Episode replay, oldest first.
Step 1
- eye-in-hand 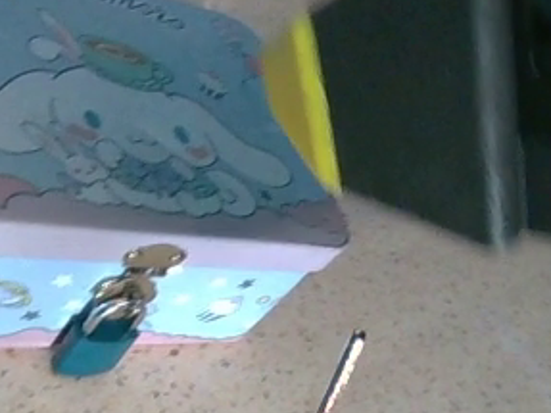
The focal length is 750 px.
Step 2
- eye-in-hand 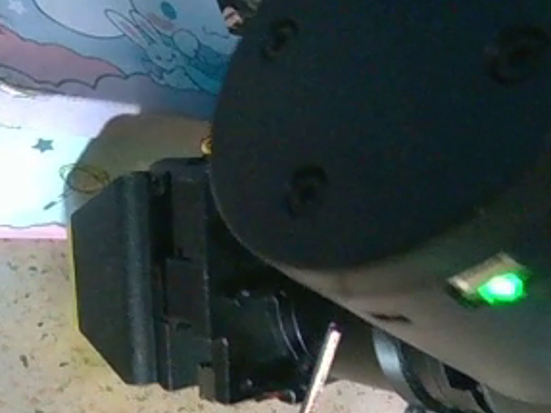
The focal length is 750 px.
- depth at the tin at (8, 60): 20.2 centimetres
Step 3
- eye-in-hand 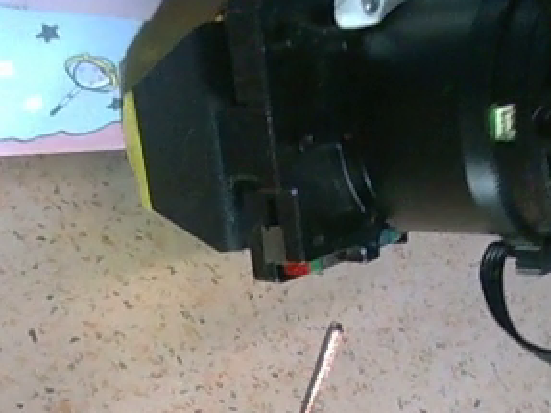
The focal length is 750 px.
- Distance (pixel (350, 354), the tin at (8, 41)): 16.6 centimetres
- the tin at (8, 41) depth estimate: 20.6 centimetres
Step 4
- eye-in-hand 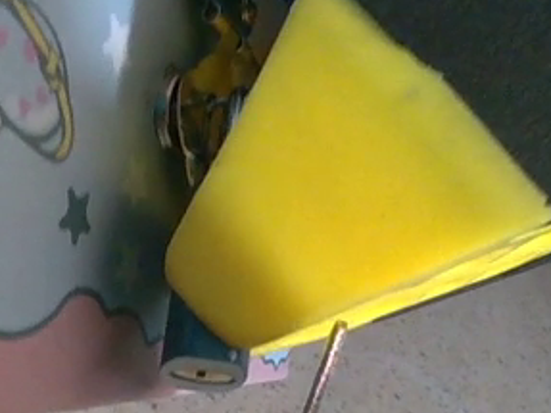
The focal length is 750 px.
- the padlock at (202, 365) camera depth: 8.9 centimetres
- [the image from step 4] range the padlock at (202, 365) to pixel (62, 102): 3.4 centimetres
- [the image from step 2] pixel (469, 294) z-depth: 8.1 centimetres
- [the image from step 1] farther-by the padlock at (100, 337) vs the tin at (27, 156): 3.5 centimetres
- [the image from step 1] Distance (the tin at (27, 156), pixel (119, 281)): 5.1 centimetres
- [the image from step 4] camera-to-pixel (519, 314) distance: 49.8 centimetres
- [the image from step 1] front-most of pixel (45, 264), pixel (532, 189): pixel (532, 189)
